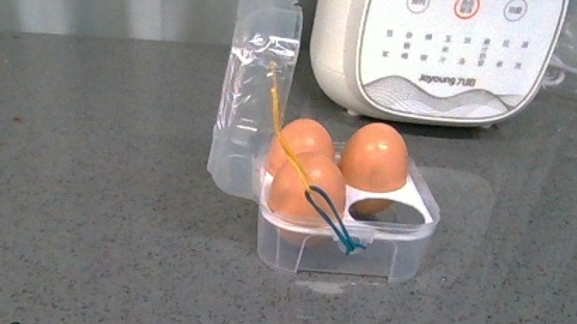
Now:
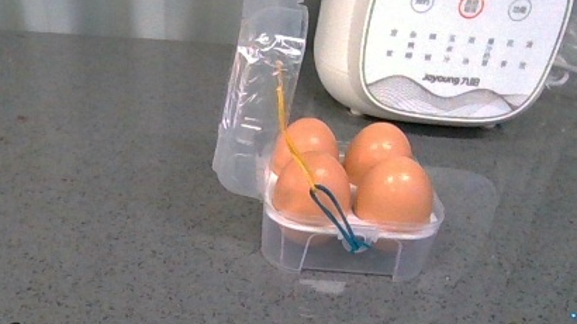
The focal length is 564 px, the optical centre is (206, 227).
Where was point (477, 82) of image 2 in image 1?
[473, 82]
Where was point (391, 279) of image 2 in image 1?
[387, 280]
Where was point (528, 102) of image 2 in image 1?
[524, 102]
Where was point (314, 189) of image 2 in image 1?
[309, 190]
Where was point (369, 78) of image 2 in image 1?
[365, 78]
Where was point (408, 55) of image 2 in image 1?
[404, 56]
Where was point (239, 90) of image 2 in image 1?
[234, 92]
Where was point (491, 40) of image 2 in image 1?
[487, 40]
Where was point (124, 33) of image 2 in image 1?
[120, 33]
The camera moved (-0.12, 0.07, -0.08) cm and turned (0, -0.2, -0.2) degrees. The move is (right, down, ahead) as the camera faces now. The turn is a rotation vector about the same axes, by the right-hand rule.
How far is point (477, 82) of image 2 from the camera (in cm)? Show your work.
In image 1: (473, 82)
Lens distortion: small
Corrected for the turn = (473, 82) rotated by (0, 0.2, 0.2) degrees = (476, 83)
Disparity in x = 476 - 477 = -1 px, too small to triangulate
Depth ~ 45.4 cm
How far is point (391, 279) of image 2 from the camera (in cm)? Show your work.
In image 1: (387, 280)
Lens distortion: small
Corrected for the turn = (387, 280) rotated by (0, 0.2, 0.2) degrees = (389, 281)
Disparity in x = 389 - 391 = -2 px, too small to triangulate
Depth ~ 31.5 cm
